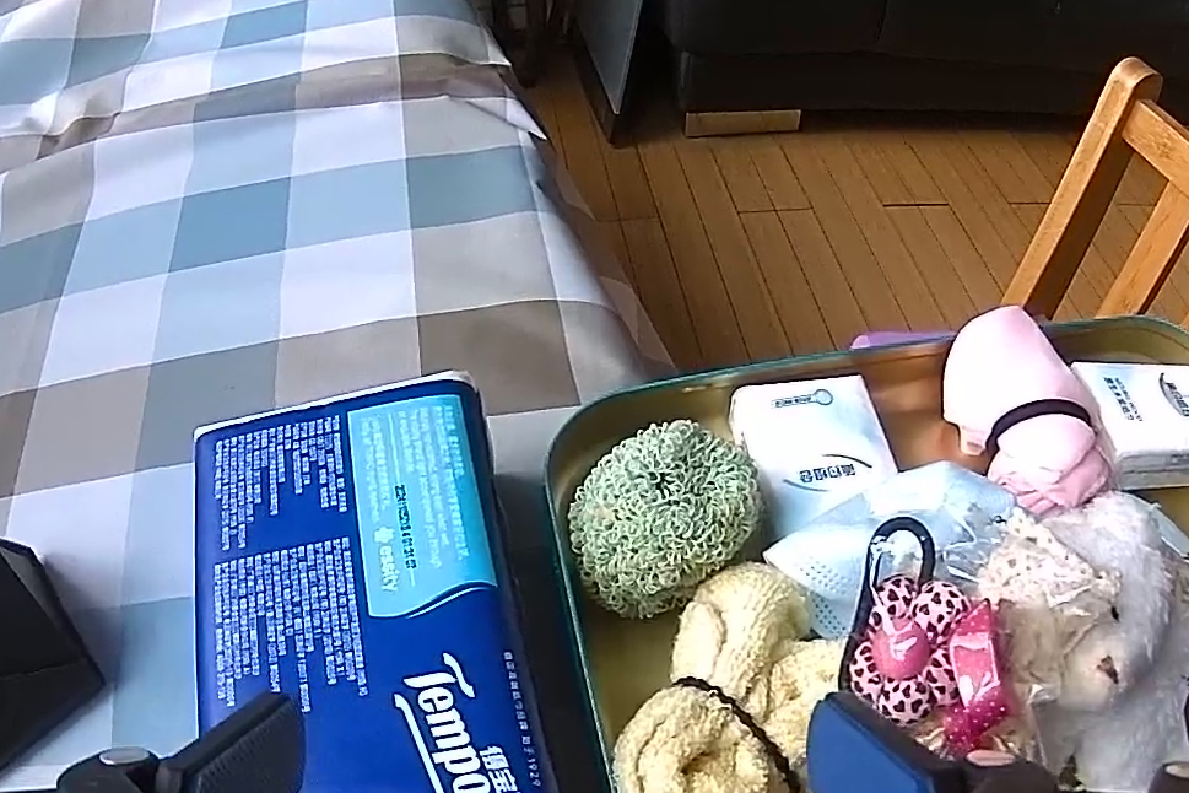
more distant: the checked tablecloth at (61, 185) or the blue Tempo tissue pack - the checked tablecloth
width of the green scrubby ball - 2.5 inches
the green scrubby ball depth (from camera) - 10.5 inches
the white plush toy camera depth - 8.0 inches
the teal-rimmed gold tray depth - 11.2 inches
